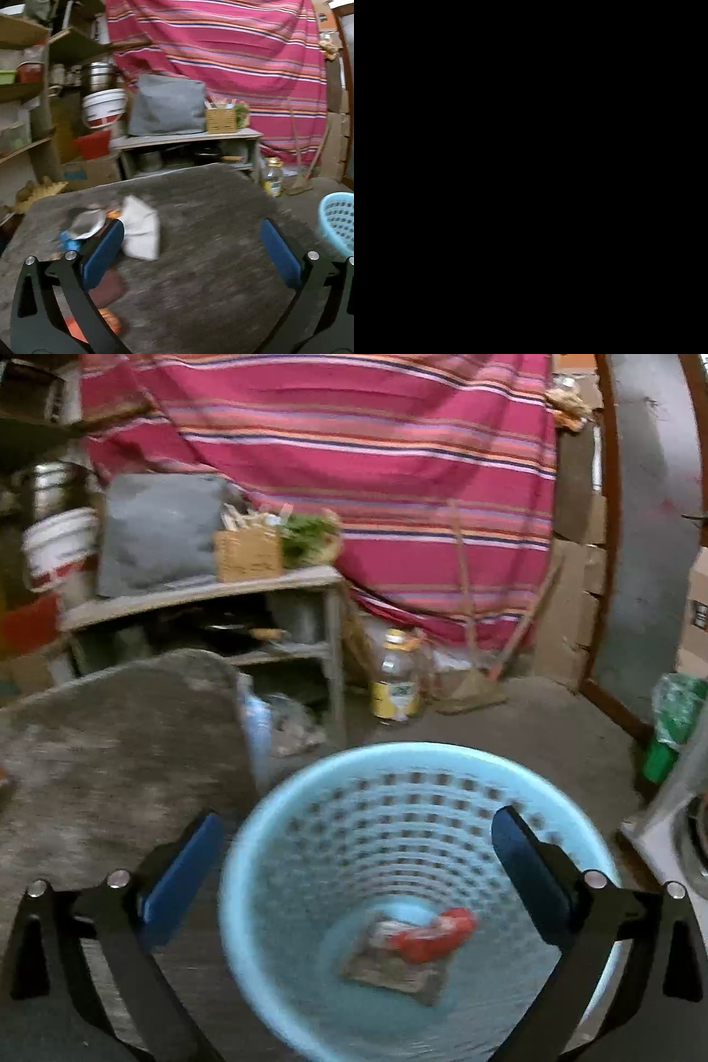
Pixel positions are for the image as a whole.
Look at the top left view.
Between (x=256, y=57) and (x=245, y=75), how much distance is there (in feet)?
0.663

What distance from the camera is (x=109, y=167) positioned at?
2.429 ft

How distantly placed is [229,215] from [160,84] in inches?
31.33

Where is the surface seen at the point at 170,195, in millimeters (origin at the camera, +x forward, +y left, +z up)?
(421, 16, -46)

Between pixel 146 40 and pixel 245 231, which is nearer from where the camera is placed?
pixel 245 231

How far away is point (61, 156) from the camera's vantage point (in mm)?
766

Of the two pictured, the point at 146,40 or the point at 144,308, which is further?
the point at 146,40

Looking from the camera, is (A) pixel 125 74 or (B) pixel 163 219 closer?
(B) pixel 163 219

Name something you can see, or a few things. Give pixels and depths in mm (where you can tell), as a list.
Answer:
- blue scrap (69, 242): 241 mm
- silver wrapper (88, 223): 260 mm
- white crumpled paper (141, 231): 256 mm
- white bucket (104, 109): 898 mm
- orange wrapper (109, 317)
- low shelf (191, 136): 823 mm

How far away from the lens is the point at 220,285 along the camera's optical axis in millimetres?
183

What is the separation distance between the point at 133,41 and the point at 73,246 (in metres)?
1.296

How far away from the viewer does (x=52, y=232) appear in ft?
1.020

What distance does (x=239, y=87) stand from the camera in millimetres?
1019

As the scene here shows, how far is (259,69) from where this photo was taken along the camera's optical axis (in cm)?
95.7

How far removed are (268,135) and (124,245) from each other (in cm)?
129.4

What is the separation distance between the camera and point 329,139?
43.84 inches

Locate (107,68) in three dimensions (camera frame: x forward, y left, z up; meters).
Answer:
(0.837, 0.457, 0.678)

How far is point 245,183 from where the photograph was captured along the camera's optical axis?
41.1 cm
